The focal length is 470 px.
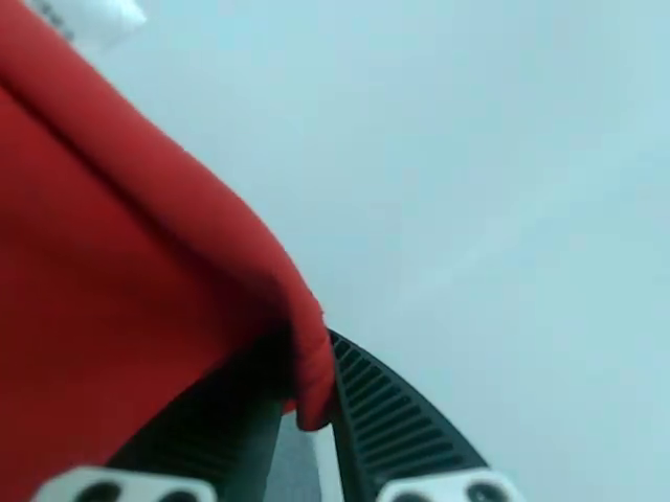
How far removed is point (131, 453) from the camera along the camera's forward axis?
81 mm

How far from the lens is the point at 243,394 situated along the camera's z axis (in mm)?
101

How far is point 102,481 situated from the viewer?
7.0 centimetres

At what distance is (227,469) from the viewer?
0.080m

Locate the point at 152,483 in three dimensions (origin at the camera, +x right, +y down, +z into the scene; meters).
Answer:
(-0.029, 0.035, 0.071)

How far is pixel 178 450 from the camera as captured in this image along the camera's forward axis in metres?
0.082

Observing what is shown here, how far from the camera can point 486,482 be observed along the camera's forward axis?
2.97 inches

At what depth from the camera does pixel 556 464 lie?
1.738ft

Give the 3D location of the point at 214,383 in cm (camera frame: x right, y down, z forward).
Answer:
(-2.9, 2.9, 10.3)

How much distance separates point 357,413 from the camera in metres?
0.096

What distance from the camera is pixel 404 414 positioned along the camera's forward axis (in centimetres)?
9.4
